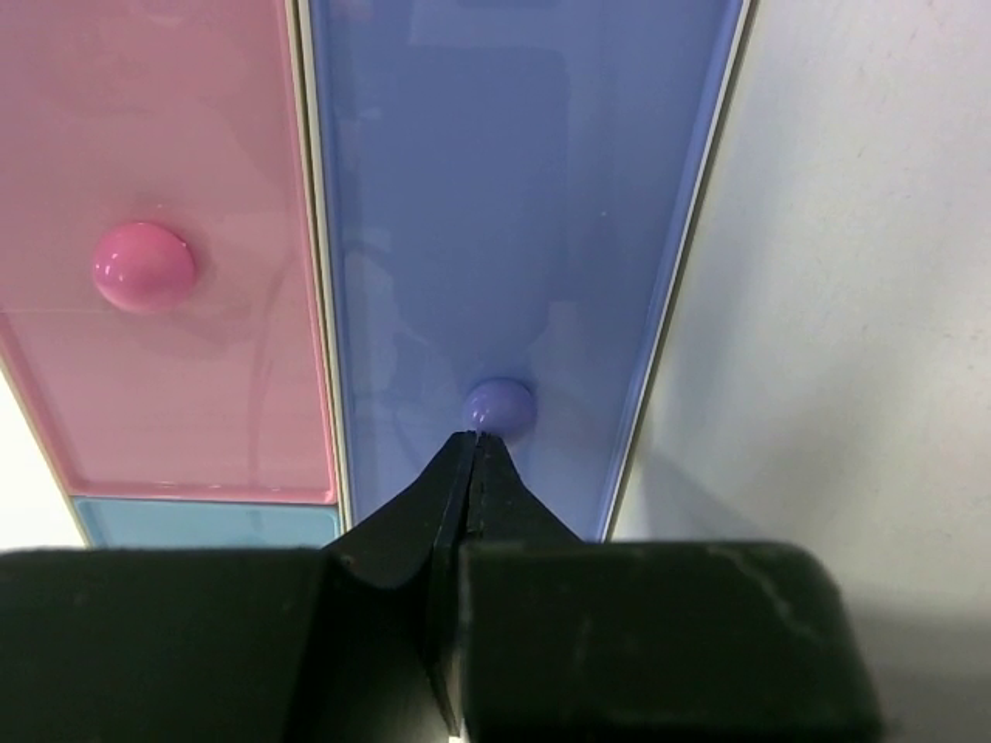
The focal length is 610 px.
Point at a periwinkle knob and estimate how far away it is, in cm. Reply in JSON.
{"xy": [499, 406], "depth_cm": 15.7}
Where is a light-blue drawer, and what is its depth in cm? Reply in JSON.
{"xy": [203, 522], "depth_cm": 19.0}
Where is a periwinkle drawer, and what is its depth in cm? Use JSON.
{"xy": [519, 186], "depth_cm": 12.9}
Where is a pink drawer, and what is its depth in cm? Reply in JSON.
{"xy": [157, 373], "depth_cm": 15.6}
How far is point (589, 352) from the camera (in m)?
0.154
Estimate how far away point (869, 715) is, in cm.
3.0
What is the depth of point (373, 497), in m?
0.184
